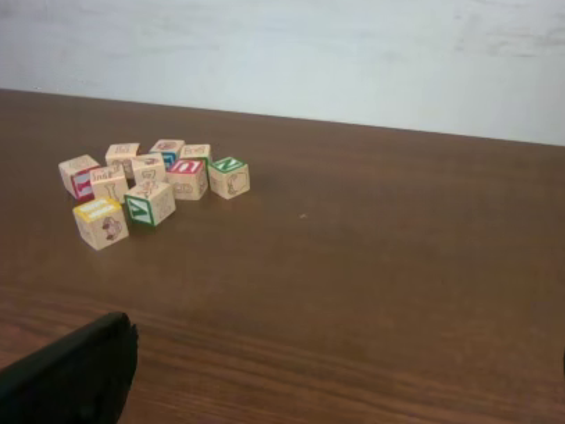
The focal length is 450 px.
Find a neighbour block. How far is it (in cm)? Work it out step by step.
Pixel: (100, 223)
Endpoints: (93, 201), (110, 244)
Size in the image = √((110 − 93)² + (244 − 201)²) = 46 px
Real size ≈ 4.0 cm
Depth = focal length × real size ÷ size in the image = 450 × 4.0 ÷ 46 = 39.1 cm
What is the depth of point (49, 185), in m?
0.47
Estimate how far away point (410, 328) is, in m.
0.32
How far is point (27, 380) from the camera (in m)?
0.07
